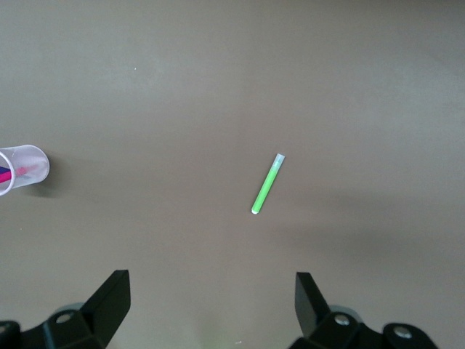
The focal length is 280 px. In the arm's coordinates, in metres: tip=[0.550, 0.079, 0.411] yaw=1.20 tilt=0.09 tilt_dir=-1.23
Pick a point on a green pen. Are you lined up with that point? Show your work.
Green pen: pixel (280, 158)
Spot straight below the gripper: (240, 169)
Offset right in the image ≈ 0.079 m
Offset up in the image ≈ 0.024 m
Image right, in the arm's axes = (cos(yaw), sin(yaw)) = (cos(1.20), sin(1.20)) = (0.362, 0.932)
Image up, in the arm's axes = (-sin(yaw), cos(yaw)) = (-0.932, 0.362)
Move = offset right × image right + offset up × image up = 0.079 × (0.362, 0.932) + 0.024 × (-0.932, 0.362) = (0.006, 0.082) m
Goal = tip + move = (0.550, 0.079) + (0.006, 0.082) = (0.556, 0.161) m
Distance to move = √(0.006² + 0.082²) = 0.082 m
Lined up (within 0.02 m)? 0.082 ≥ 0.02, so no
